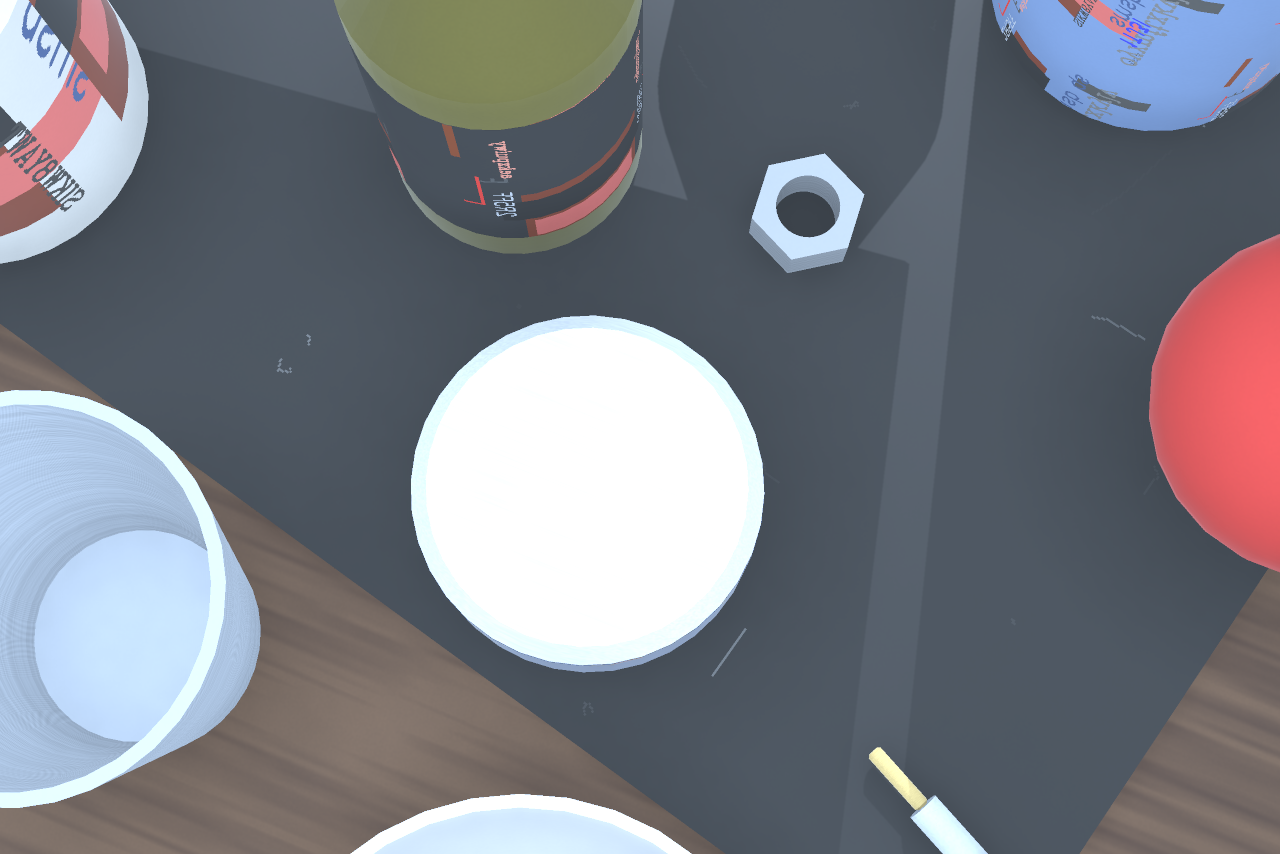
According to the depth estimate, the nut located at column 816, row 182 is 51.0 cm from the camera.
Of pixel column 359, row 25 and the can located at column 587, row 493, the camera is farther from the can located at column 587, row 493.
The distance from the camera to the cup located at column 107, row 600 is 49.7 cm.
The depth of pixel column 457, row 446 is 47.1 cm.
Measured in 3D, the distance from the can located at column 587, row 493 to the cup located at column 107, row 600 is 12.8 cm.
